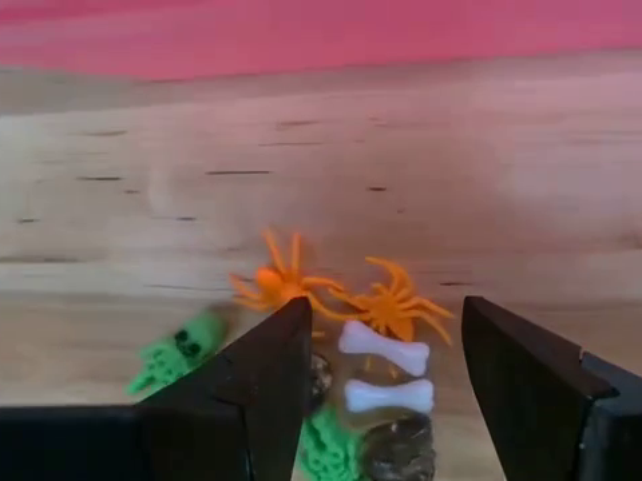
Input: Camera distance of point x=301, y=250?
Output: 125 millimetres
Input: Give me the direct distance from point x=478, y=79 to point x=335, y=100.
Output: 37 millimetres
Input: Find the real distance, not the image one, between point x=230, y=54 and point x=258, y=94.
Output: 14 millimetres
Input: How far away from the viewer does point x=335, y=100 sit?
Output: 115 millimetres
Input: Which is nearer in depth, point x=230, y=54 or point x=538, y=358?
Output: point x=538, y=358
Input: At what distance from the camera does point x=478, y=79 appear?
Output: 106 millimetres
Input: If you measured straight from point x=538, y=358 to point x=341, y=64 with a ruler, what would you get?
Output: 85 millimetres
